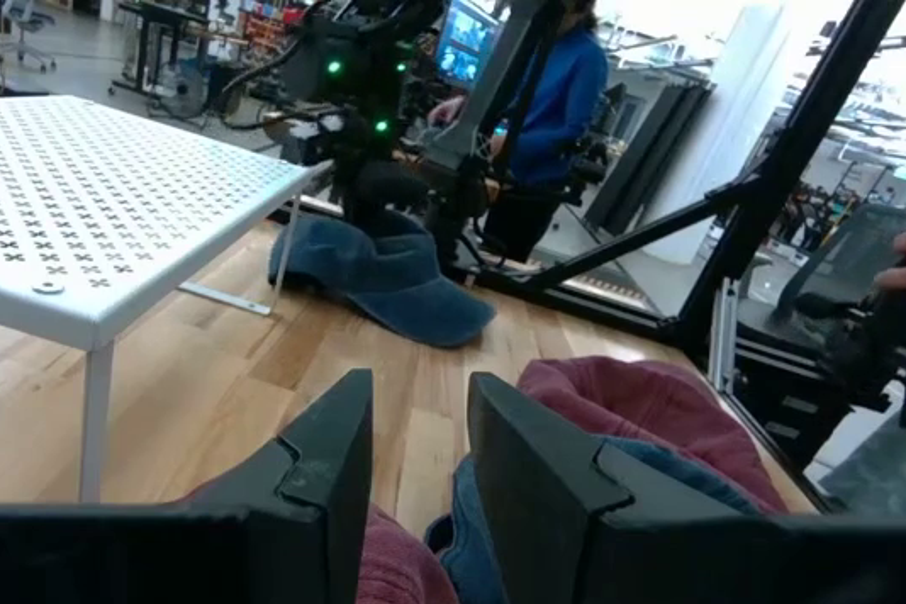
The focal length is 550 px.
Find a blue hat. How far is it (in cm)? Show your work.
Pixel: (374, 263)
Edge pixels: (295, 226), (492, 316)
Size in the image = √((492 - 295)² + (316 - 226)²) = 217 px
True size ≈ 23.3 cm
Distance from the camera = focal length × true size / size in the image = 550 × 23.3 / 217 = 59.1 cm
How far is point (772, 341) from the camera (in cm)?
77.6
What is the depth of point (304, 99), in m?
0.512
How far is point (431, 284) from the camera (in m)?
0.589
